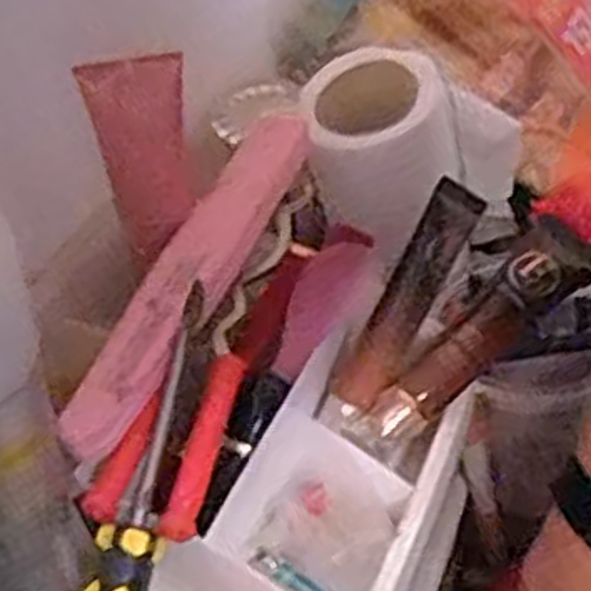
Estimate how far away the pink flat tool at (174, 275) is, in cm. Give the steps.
Opposite edges: (304, 123), (66, 453)
True size across the line of sight ≈ 15.4 cm
Size in pixels = √((304 - 66)² + (453 - 123)²) = 407 px
Focal length ≈ 1020 px
Depth = focal length × true size / size in pixels = 1020 × 15.4 / 407 = 38.6 cm
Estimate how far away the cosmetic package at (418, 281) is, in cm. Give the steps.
Opposite edges: (468, 190), (348, 408)
True size across the line of sight ≈ 9.5 cm
Size in pixels = √((468 - 348)² + (408 - 190)²) = 249 px
Depth = focal length × true size / size in pixels = 1020 × 9.5 / 249 = 38.9 cm
